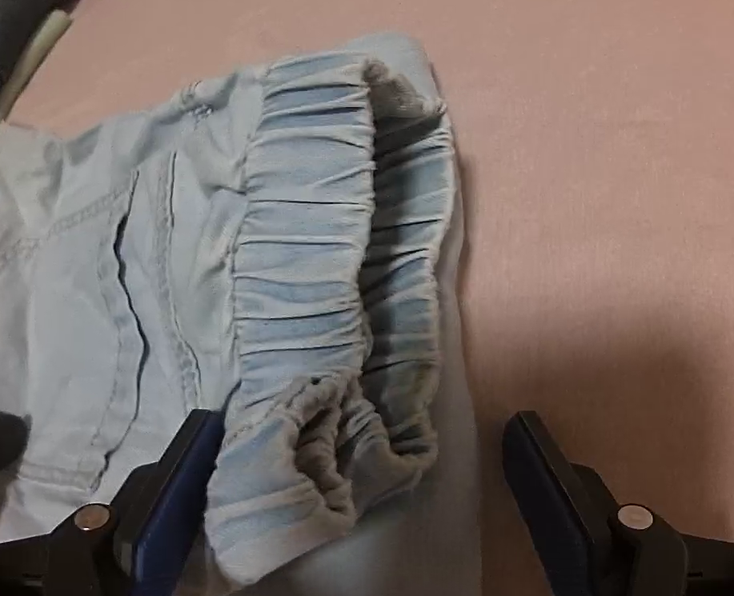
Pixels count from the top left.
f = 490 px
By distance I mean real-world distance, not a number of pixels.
Straight-line distance, pixel (730, 30) to pixel (698, 494): 16.3 centimetres.
Pixel (698, 494) has a depth from the camera of 8.4 centimetres.
Pixel (12, 410) sits 15.8 centimetres from the camera.
In this image, the depth of pixel (637, 207) is roughly 11.8 centimetres.
The distance between the lens and pixel (451, 97) is 15.6 centimetres.
Pixel (520, 512) lies at roughly 9.1 centimetres from the camera.
